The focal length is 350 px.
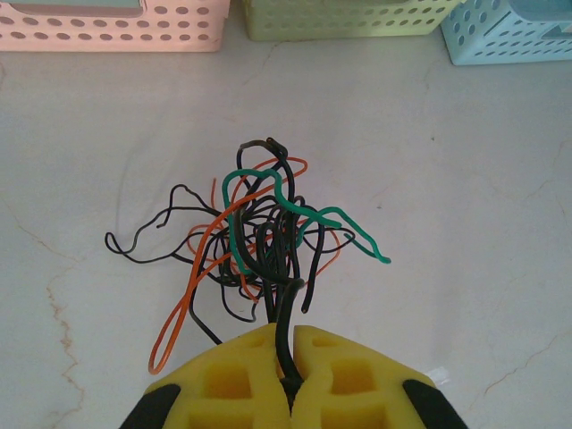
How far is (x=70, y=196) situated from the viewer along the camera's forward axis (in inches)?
10.20

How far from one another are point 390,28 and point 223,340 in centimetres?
31.7

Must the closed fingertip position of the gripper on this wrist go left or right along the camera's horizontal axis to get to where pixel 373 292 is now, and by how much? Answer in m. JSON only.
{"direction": "right", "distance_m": 0.071}

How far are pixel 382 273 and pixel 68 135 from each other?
0.275m

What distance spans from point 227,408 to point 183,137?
258 mm

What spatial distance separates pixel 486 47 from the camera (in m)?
0.333

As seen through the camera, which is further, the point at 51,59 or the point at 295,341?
the point at 51,59

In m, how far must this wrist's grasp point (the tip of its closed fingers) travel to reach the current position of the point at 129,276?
0.200

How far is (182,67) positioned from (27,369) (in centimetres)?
25.3

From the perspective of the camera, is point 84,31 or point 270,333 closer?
point 270,333

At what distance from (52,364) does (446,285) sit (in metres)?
0.311

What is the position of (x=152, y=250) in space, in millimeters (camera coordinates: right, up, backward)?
(-101, -28, -263)

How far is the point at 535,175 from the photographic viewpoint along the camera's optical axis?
357 millimetres

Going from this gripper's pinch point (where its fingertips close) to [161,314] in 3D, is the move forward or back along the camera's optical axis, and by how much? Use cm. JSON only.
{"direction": "forward", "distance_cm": 16.2}

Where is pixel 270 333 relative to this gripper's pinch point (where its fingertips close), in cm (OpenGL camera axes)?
(-0.6, 0.6, 0.8)

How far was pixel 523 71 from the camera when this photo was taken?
38.4 cm

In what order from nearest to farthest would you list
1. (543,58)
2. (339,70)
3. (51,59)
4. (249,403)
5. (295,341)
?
(249,403) → (295,341) → (51,59) → (339,70) → (543,58)

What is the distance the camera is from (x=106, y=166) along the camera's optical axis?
0.269m

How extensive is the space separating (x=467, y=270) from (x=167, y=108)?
29.8 cm

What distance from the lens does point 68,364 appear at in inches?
9.30

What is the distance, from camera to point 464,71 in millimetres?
366

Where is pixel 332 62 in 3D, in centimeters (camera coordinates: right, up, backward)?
(4.4, 14.5, -33.4)

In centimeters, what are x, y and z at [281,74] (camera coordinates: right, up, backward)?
(-0.5, 12.7, -31.9)

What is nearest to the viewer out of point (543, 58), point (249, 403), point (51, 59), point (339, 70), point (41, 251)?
point (249, 403)

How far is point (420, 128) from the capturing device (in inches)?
13.35

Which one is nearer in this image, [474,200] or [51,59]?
[51,59]

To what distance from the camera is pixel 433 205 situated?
0.324 metres
